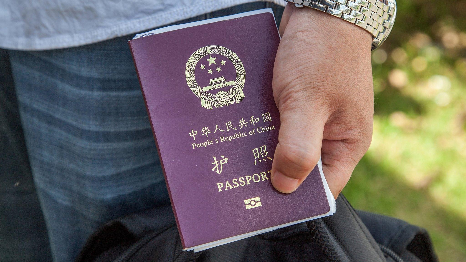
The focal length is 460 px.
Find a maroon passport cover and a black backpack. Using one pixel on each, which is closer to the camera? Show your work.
Maroon passport cover: at (220, 128), depth ~ 26.1 cm
Black backpack: at (269, 245), depth ~ 29.4 cm
Comparison: 26.1 < 29.4
Closer: maroon passport cover
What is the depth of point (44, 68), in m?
0.311
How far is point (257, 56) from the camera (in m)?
0.271
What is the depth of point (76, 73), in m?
0.302
